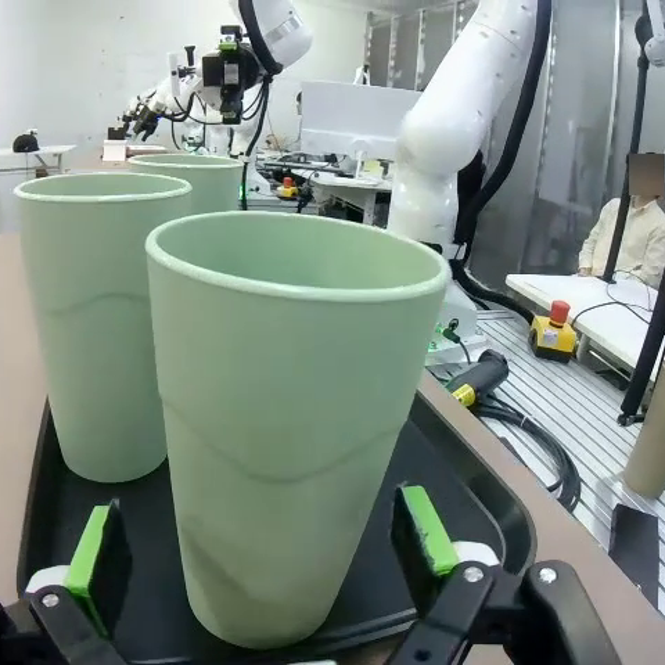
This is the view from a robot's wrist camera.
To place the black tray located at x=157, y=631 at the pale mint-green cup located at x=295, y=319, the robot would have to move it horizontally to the right in the image.
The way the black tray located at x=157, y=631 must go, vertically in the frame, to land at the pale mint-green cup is up.
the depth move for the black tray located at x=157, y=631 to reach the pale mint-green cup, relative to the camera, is closer
